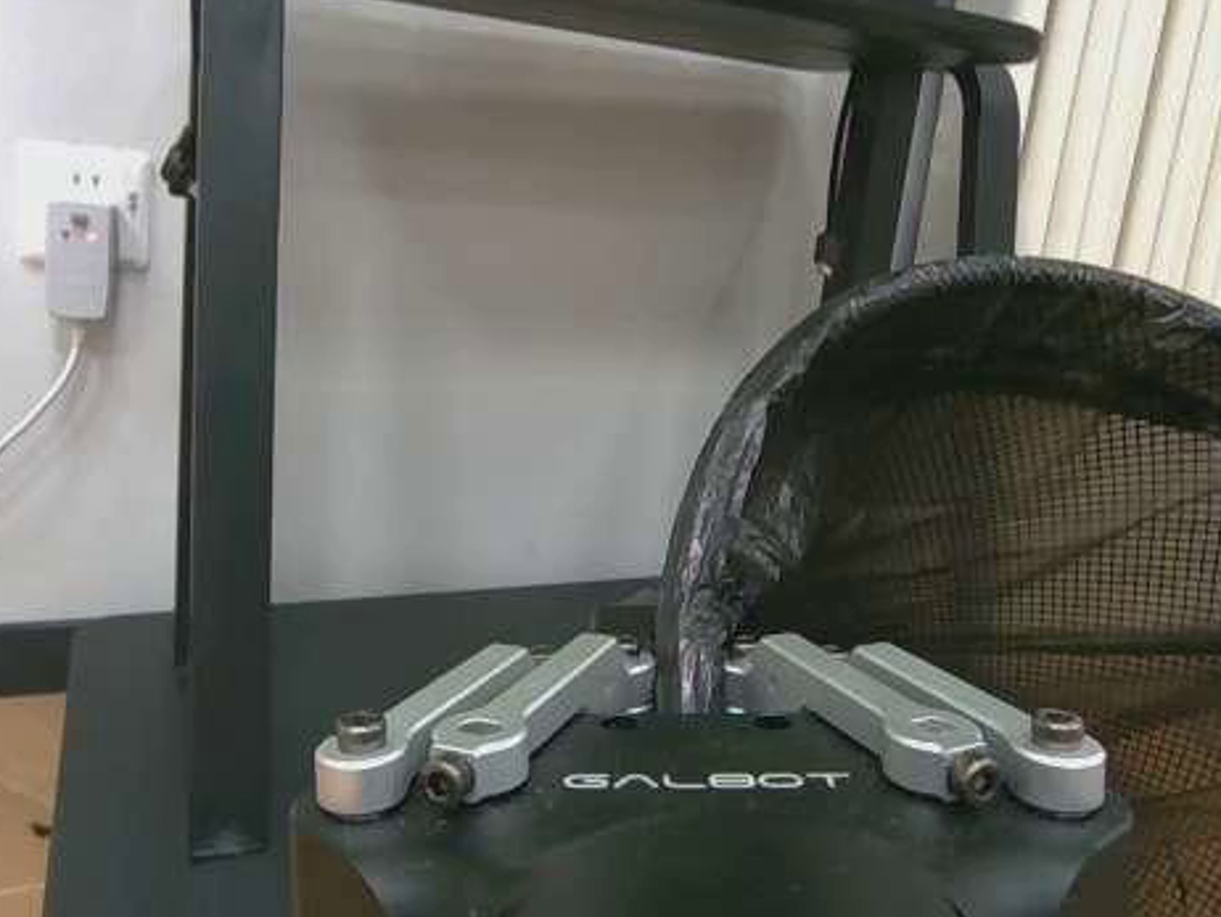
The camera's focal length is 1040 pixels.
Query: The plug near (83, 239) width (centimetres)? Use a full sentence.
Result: To grasp the plug near (83, 239), the gripper must open about 4.7 centimetres.
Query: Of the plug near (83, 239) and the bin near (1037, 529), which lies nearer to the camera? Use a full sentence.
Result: Between the bin near (1037, 529) and the plug near (83, 239), the nearer to the camera turns out to be the bin.
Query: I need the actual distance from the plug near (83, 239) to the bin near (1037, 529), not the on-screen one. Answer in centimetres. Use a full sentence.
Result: Between the plug near (83, 239) and the bin near (1037, 529), the distance is 68.0 centimetres.
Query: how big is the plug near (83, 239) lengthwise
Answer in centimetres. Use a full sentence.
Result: The maximum extent of the plug near (83, 239) is roughly 8.2 centimetres.
